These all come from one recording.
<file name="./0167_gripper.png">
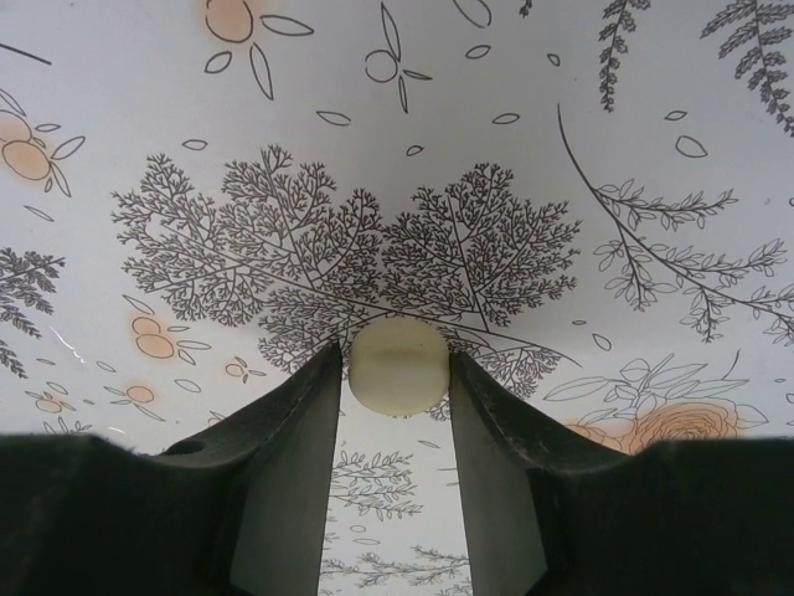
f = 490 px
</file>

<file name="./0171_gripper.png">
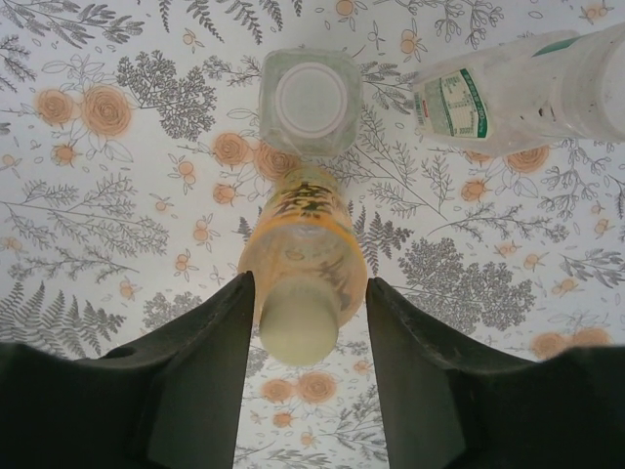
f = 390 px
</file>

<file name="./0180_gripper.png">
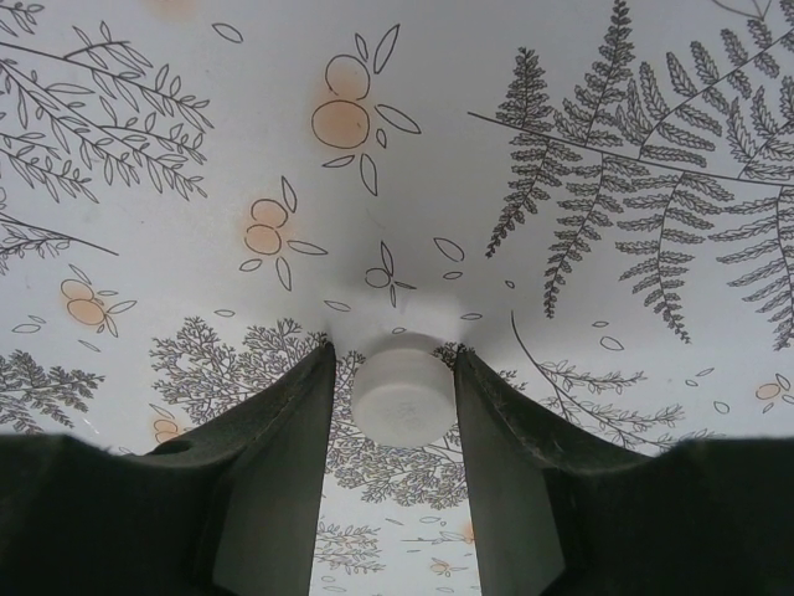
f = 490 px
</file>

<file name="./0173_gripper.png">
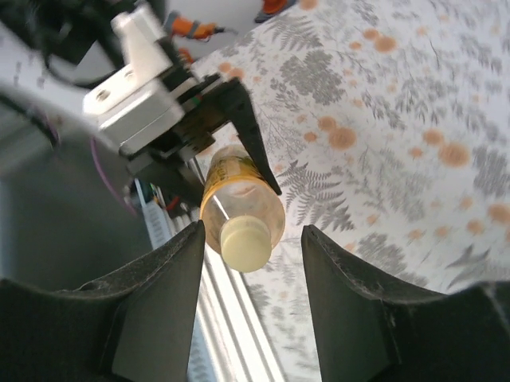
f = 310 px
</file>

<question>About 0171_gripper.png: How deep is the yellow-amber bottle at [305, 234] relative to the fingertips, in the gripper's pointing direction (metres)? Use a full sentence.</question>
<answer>Measured along the approach axis, the fingertips are short of the yellow-amber bottle at [305, 234] by 0.024 m.</answer>
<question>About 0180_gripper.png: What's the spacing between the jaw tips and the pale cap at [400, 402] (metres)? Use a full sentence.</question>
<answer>The straight-line distance between the gripper tips and the pale cap at [400, 402] is 0.013 m.</answer>
